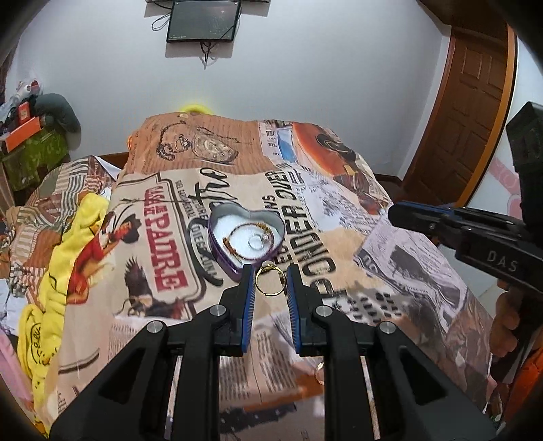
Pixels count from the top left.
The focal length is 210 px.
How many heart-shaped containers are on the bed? There is one heart-shaped container on the bed.
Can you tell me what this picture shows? A black gripper reaches over a bed with a patterned cover, where a purple heart-shaped tin holding a few small items sits near the middle, with a wall-mounted screen and a brown door in the background.
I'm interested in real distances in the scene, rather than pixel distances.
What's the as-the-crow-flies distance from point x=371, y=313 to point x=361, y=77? 167.8 cm or so.
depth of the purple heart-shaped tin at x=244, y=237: The purple heart-shaped tin at x=244, y=237 sits about 26.8 cm away.
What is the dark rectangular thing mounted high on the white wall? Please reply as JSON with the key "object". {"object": "screen"}
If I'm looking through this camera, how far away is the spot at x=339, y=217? I'd estimate 33.1 cm.
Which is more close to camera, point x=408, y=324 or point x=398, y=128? Point x=408, y=324 is the nearer one.
